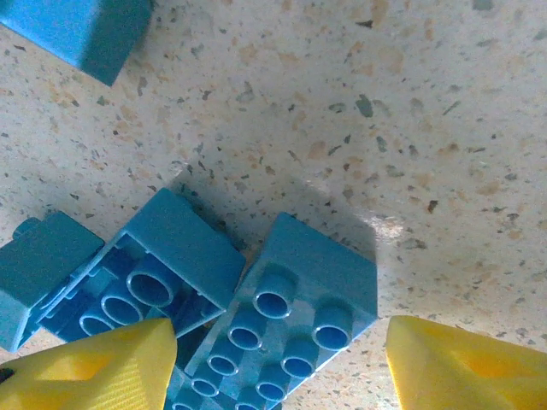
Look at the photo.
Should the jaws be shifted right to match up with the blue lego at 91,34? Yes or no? No.
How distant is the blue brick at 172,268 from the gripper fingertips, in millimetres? Around 36mm.
